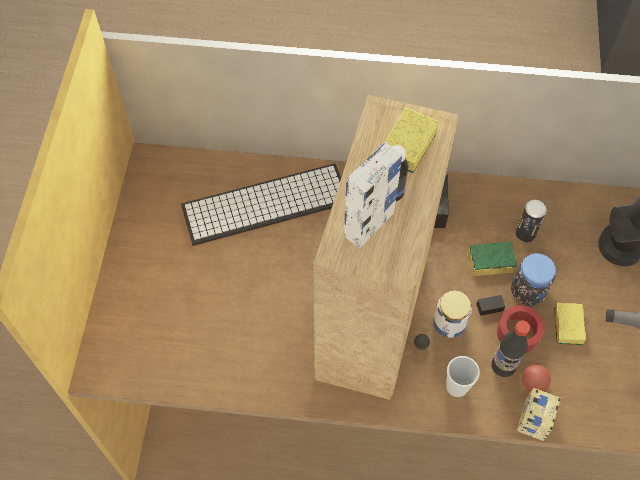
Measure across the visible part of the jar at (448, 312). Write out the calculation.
Actual size: about 8.0 cm
Edges: (436, 309), (468, 318)
Apparent size = sqrt((468 - 436)^2 + (318 - 309)^2) = 33 px
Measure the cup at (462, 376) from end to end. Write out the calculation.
Actual size: about 9.7 cm
Edges: (461, 396), (464, 356)
Apparent size = sqrt((464 - 461)^2 + (396 - 356)^2) = 40 px
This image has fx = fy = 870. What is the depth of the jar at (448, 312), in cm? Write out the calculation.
Depth = focal length * actual size / apparent size = 870 * 8.0 / 33 = 210.9 cm
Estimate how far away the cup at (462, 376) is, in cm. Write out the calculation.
Depth = focal length * actual size / apparent size = 870 * 9.7 / 40 = 211.0 cm
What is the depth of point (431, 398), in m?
2.077
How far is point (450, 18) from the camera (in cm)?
382.7
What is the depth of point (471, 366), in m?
2.030
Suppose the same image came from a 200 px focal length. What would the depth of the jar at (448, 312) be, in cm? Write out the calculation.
Depth = focal length * actual size / apparent size = 200 * 8.0 / 33 = 48.5 cm
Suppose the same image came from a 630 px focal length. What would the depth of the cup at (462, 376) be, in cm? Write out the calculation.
Depth = focal length * actual size / apparent size = 630 * 9.7 / 40 = 152.8 cm
